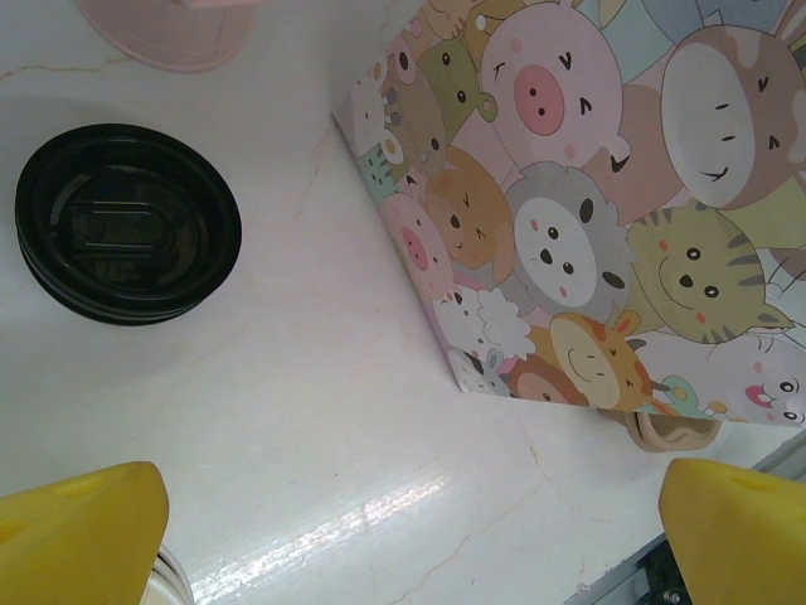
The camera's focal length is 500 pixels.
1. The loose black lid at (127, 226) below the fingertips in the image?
No.
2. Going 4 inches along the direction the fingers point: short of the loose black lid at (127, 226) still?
Yes.
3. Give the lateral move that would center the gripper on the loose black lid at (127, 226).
For the loose black lid at (127, 226): 13.2 centimetres to the left.
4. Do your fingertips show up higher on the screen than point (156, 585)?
Yes.
